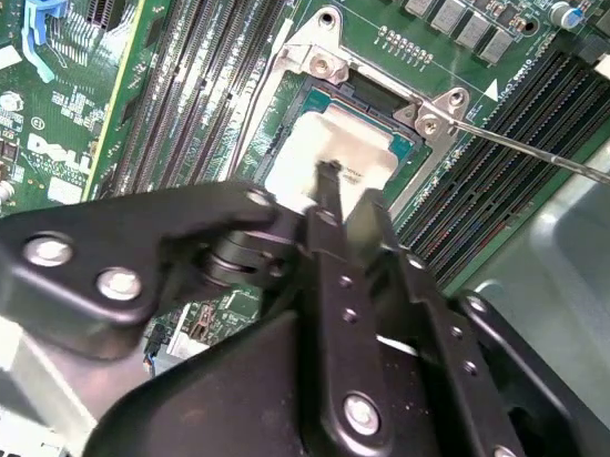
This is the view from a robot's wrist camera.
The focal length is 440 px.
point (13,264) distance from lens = 2.4 inches
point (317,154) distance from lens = 6.7 inches
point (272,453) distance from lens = 2.3 inches
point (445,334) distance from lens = 3.7 inches
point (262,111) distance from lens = 6.6 inches
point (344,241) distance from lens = 4.5 inches
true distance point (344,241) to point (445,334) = 1.4 inches
